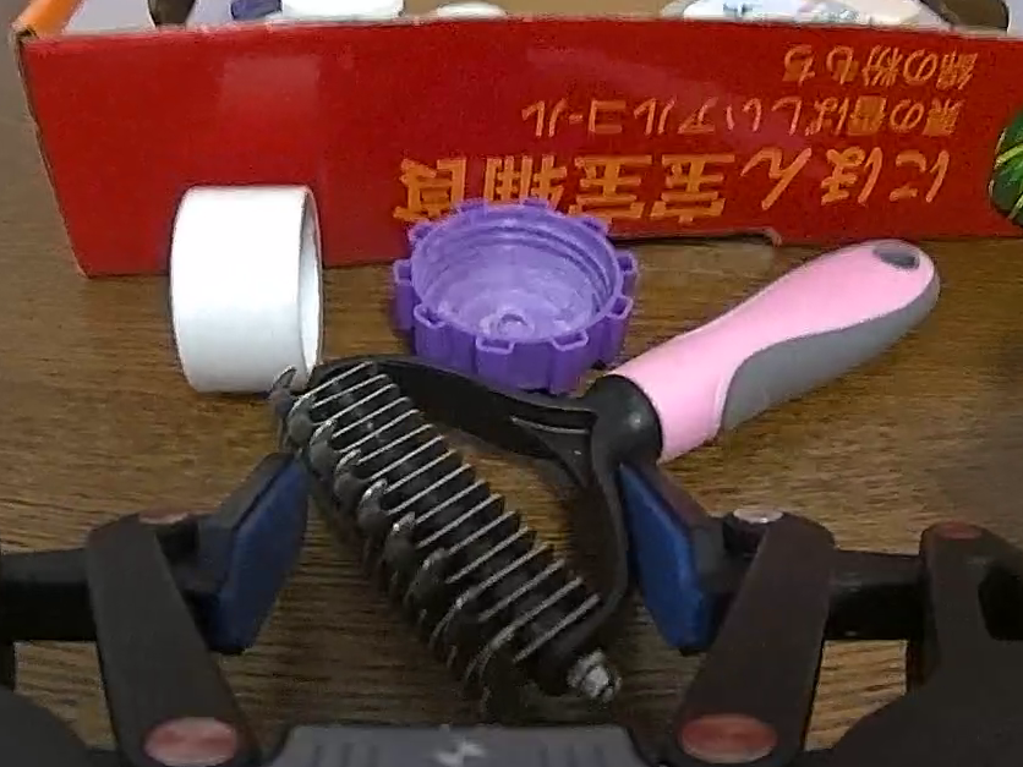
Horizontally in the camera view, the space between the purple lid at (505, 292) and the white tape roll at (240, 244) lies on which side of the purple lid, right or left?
left

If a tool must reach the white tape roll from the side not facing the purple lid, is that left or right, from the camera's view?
left

